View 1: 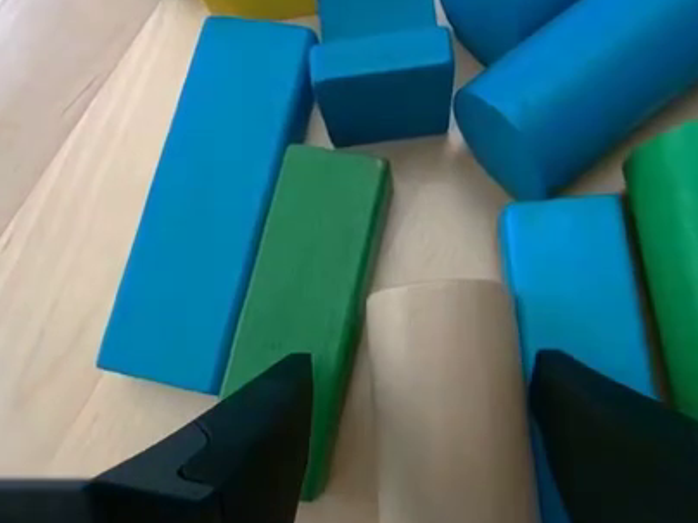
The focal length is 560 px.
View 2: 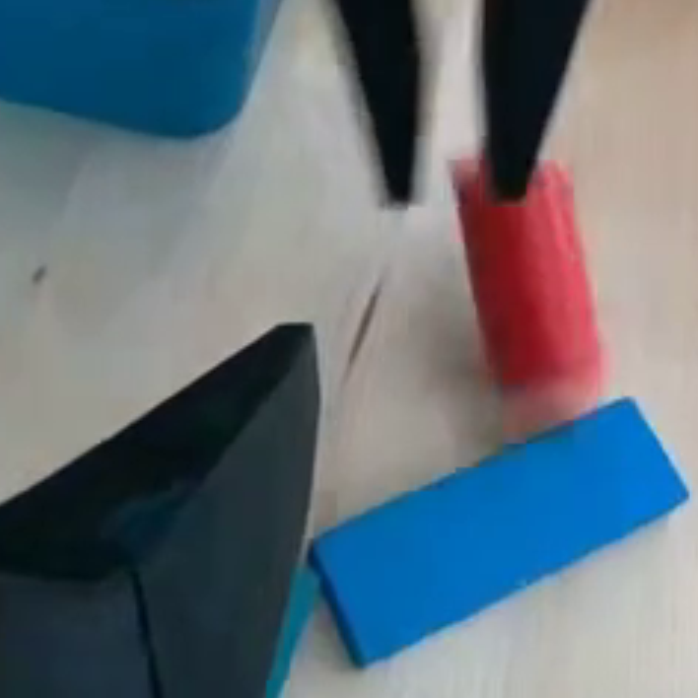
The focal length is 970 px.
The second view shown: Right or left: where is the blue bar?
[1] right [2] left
1
